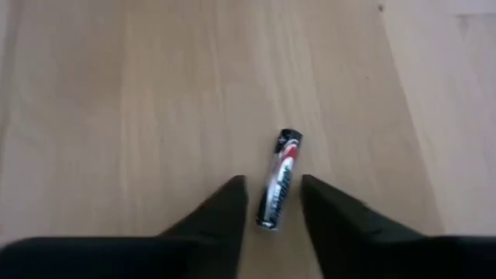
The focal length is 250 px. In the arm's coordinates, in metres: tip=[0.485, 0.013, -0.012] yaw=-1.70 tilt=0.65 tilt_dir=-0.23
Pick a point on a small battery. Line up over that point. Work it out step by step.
Small battery: pixel (287, 149)
Going straight down, the gripper lands at: (274, 183)
Error right in the picture ≈ 0.004 m
Error up in the picture ≈ 0.012 m
Picture right, in the arm's axes = (cos(yaw), sin(yaw)) = (cos(-1.70), sin(-1.70)) = (-0.129, -0.992)
Picture up, in the arm's axes = (-sin(yaw), cos(yaw)) = (0.992, -0.129)
Move = error right * picture right + error up * picture up = 0.004 * (-0.129, -0.992) + 0.012 * (0.992, -0.129) = (0.011, -0.006) m
Target = tip + move = (0.485, 0.013) + (0.011, -0.006) = (0.496, 0.007) m
Length of the move = sqrt(0.011^2 + (-0.006)^2) = 0.013 m
Lined up before moving (within 0.02 m)? 0.013 < 0.02, so yes
